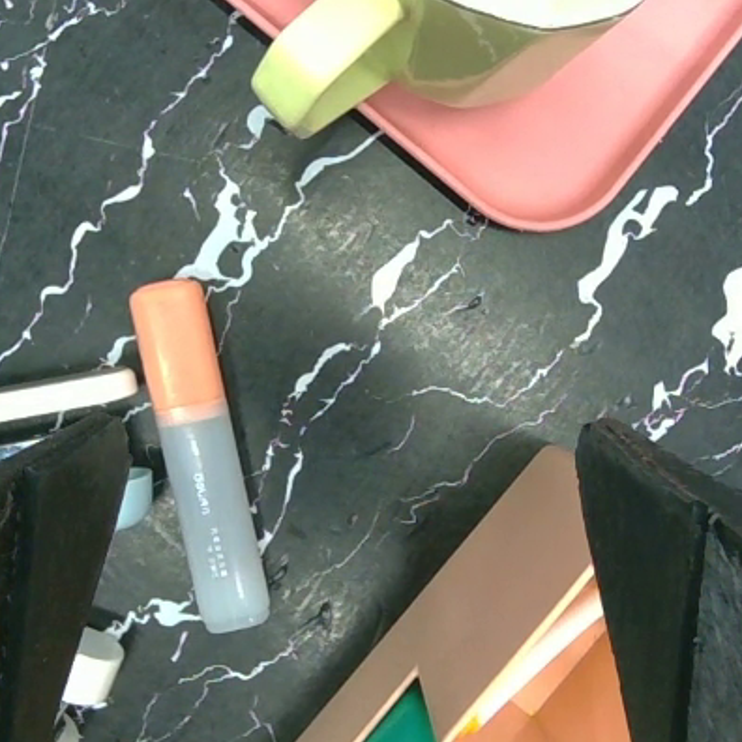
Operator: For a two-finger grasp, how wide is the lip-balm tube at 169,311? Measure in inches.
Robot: 0.9 in.
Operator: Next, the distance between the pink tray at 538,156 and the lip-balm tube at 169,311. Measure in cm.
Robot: 13.5 cm.
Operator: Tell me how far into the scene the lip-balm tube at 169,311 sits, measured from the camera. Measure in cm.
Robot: 25.8 cm.
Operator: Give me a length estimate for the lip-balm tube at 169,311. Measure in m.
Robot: 0.117 m.
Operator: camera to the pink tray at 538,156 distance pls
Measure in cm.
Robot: 28.0 cm.
